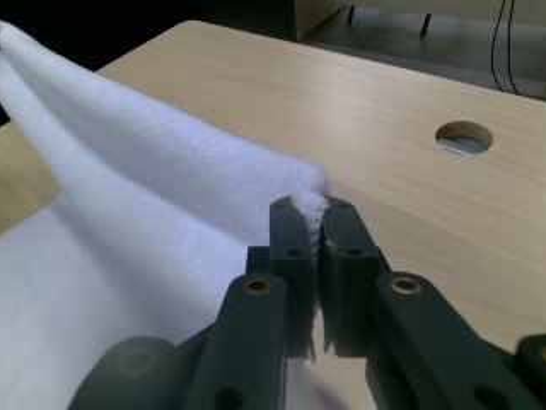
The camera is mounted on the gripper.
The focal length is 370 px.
Input: Tell me the distance from the viewpoint to the spot at pixel (98,183). In centimetres, please. Round it. Don't use digits.
Output: twenty-two centimetres
Input: Identify whichever of the spot at pixel (251,216) and the spot at pixel (487,29) lies farther from the camera.
Output: the spot at pixel (487,29)
Input: Quick check: how far is the spot at pixel (203,29) from the spot at pixel (519,55)? In centimetres, please. Round it. Don't use digits.
Output: one hundred forty centimetres
Input: How far is the spot at pixel (534,122) from where the picture was taken? In centimetres, please. Round it. Don't use digits.
Output: thirty-four centimetres
Input: How far does the spot at pixel (28,253) lie from the point of view of this shot? In centimetres, please. Round it. Don't use digits.
Output: thirty-five centimetres
Input: Could you estimate how far the spot at pixel (203,29) is from the camera? In centimetres, please. Round it. Don't use digits.
Output: sixty-three centimetres
